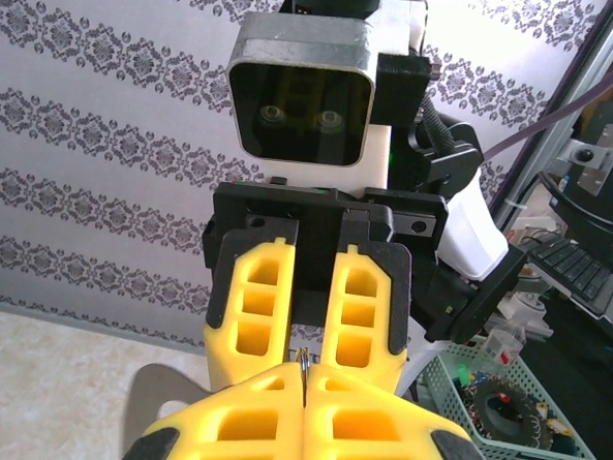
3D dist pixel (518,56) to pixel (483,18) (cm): 8.8
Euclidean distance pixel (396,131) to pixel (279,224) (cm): 12.9
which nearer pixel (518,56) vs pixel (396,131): pixel (396,131)
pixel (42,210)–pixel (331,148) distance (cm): 73.9
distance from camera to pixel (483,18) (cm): 63.1
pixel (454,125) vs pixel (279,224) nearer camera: pixel (279,224)
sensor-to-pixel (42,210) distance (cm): 71.1
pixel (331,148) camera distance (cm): 14.7
